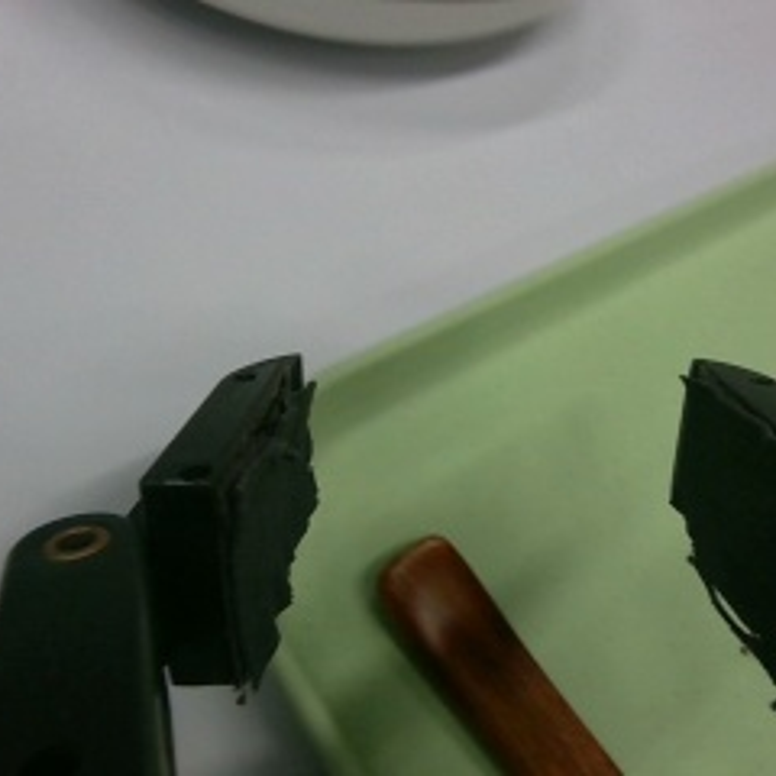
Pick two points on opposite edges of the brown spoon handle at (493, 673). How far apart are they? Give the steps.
True size: about 1.4 cm
Opposite edges: (451, 705), (524, 651)
Size in the image = sqrt((524 - 451)^2 + (705 - 651)^2) = 91 px
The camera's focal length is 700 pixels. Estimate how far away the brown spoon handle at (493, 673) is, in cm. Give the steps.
Depth = focal length * true size / size in the image = 700 * 1.4 / 91 = 10.8 cm
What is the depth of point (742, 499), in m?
0.083
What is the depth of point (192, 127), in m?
0.175
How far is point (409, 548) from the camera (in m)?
0.118
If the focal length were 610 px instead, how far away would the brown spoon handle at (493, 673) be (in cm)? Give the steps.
Depth = focal length * true size / size in the image = 610 * 1.4 / 91 = 9.4 cm
